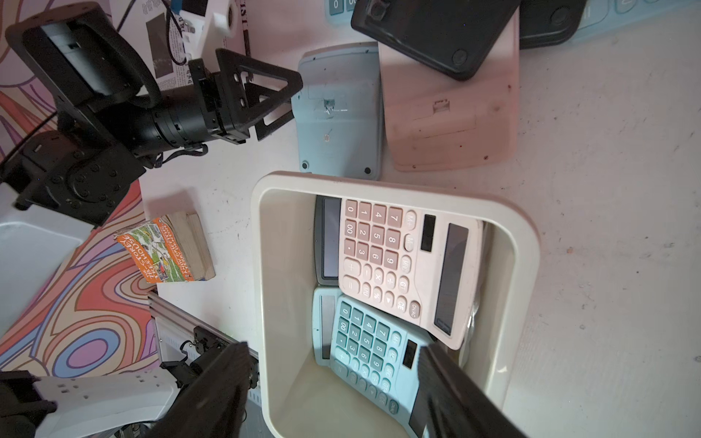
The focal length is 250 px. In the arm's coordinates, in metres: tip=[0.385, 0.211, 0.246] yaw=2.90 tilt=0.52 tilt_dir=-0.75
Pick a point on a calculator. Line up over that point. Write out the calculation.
Calculator: at (410, 253)
Where the gripper would land: (416, 240)
Gap right in the image ~ -0.005 m
Gap up in the image ~ -0.013 m
Image right, in the arm's axes = (cos(yaw), sin(yaw)) = (cos(2.90), sin(2.90)) = (-0.971, 0.239)
Image up, in the arm's axes = (-sin(yaw), cos(yaw)) = (-0.239, -0.971)
Move = gap right * image right + gap up * image up = -0.005 * (-0.971, 0.239) + (-0.013) * (-0.239, -0.971) = (0.008, 0.011) m
Target = tip + move = (0.385, 0.211) + (0.008, 0.011) = (0.393, 0.222) m
Length of the move = sqrt(0.008**2 + 0.011**2) = 0.014 m
Lined up before the move (within 0.02 m)? 0.014 < 0.02, so yes
